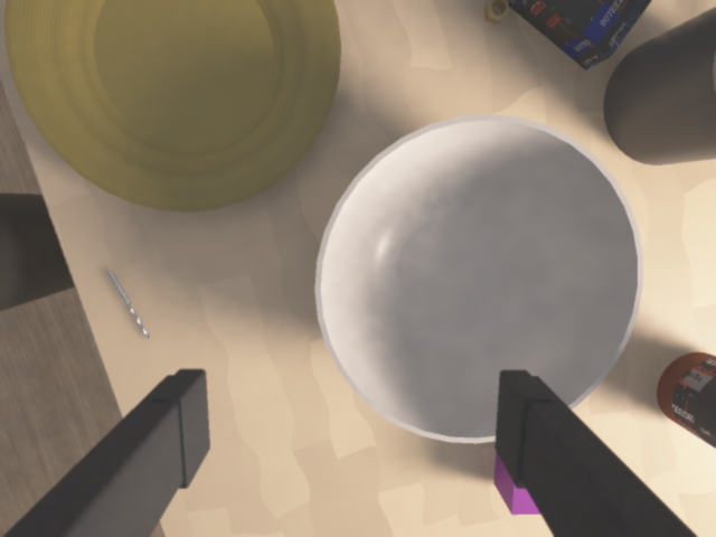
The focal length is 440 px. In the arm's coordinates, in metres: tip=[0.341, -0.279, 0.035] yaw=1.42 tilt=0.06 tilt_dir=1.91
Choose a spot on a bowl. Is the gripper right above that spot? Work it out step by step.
Bowl: at (477, 273)
Going straight down, the gripper lands at: (343, 310)
Offset right in the picture ≈ 0.090 m
Offset up in the picture ≈ 0.016 m
Picture right, in the arm's axes = (cos(yaw), sin(yaw)) = (cos(1.42), sin(1.42)) = (0.150, 0.989)
Picture up, in the arm's axes = (-sin(yaw), cos(yaw)) = (-0.989, 0.150)
Move = offset right × picture right + offset up × picture up = 0.090 × (0.150, 0.989) + 0.016 × (-0.989, 0.150) = (-0.002, 0.091) m
Goal = tip + move = (0.341, -0.279) + (-0.002, 0.091) = (0.339, -0.188) m
Distance to move = √((-0.002)² + 0.091²) = 0.091 m
Lined up (within 0.02 m)? 0.091 ≥ 0.02, so no
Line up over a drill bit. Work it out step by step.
Drill bit: at (128, 302)
Going straight down, the gripper lands at: (343, 310)
Offset right in the picture ≈ -0.138 m
Offset up in the picture ≈ -0.003 m
Picture right, in the arm's axes = (cos(yaw), sin(yaw)) = (cos(1.42), sin(1.42)) = (0.150, 0.989)
Picture up, in the arm's axes = (-sin(yaw), cos(yaw)) = (-0.989, 0.150)
Move = offset right × picture right + offset up × picture up = -0.138 × (0.150, 0.989) + (-0.003) × (-0.989, 0.150) = (-0.018, -0.137) m
Goal = tip + move = (0.341, -0.279) + (-0.018, -0.137) = (0.323, -0.416) m
Distance to move = √((-0.018)² + (-0.137)²) = 0.138 m
Already lined up (within 0.02 m)? 0.138 ≥ 0.02, so no
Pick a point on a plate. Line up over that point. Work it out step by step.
Plate: at (177, 91)
Going straight down, the gripper lands at: (343, 310)
Offset right in the picture ≈ -0.099 m
Offset up in the picture ≈ 0.129 m
Picture right, in the arm's axes = (cos(yaw), sin(yaw)) = (cos(1.42), sin(1.42)) = (0.150, 0.989)
Picture up, in the arm's axes = (-sin(yaw), cos(yaw)) = (-0.989, 0.150)
Move = offset right × picture right + offset up × picture up = -0.099 × (0.150, 0.989) + 0.129 × (-0.989, 0.150) = (-0.142, -0.079) m
Goal = tip + move = (0.341, -0.279) + (-0.142, -0.079) = (0.199, -0.358) m
Distance to move = √((-0.142)² + (-0.079)²) = 0.162 m
Already lined up (within 0.02 m)? 0.162 ≥ 0.02, so no
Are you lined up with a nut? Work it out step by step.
Nut: at (491, 16)
Going straight down, the gripper lands at: (343, 310)
Offset right in the picture ≈ 0.091 m
Offset up in the picture ≈ 0.175 m
Picture right, in the arm's axes = (cos(yaw), sin(yaw)) = (cos(1.42), sin(1.42)) = (0.150, 0.989)
Picture up, in the arm's axes = (-sin(yaw), cos(yaw)) = (-0.989, 0.150)
Move = offset right × picture right + offset up × picture up = 0.091 × (0.150, 0.989) + 0.175 × (-0.989, 0.150) = (-0.159, 0.116) m
Goal = tip + move = (0.341, -0.279) + (-0.159, 0.116) = (0.182, -0.163) m
Distance to move = √((-0.159)² + 0.116²) = 0.197 m
Lined up (within 0.02 m)? 0.197 ≥ 0.02, so no
